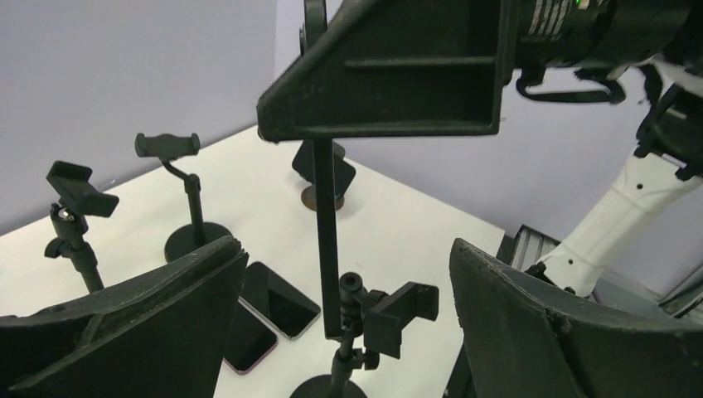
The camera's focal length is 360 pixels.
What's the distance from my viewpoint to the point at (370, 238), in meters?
0.712 meters.
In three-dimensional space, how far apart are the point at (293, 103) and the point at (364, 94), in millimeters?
24 millimeters.
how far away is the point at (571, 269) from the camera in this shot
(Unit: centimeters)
45.7 centimeters.
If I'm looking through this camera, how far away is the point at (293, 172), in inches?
33.2 inches.
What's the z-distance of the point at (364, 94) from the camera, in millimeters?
121 millimeters.
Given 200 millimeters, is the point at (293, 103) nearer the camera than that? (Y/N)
Y.
